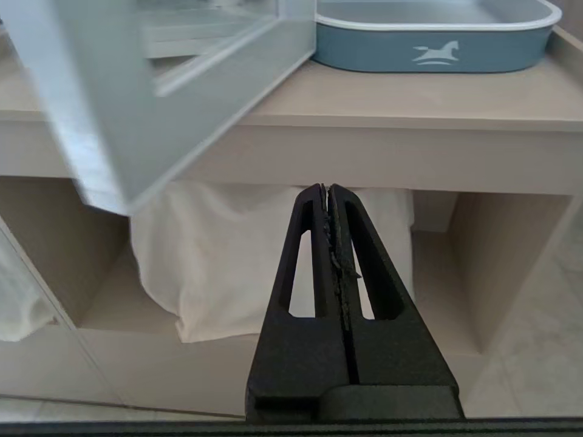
- measured depth of the surface at (240, 286) (inches): 29.1
- distance from the surface at (430, 279) to the surface at (167, 355) (inches): 23.2
- less depth (the surface at (345, 161) vs the surface at (219, 322)): surface at (345, 161)
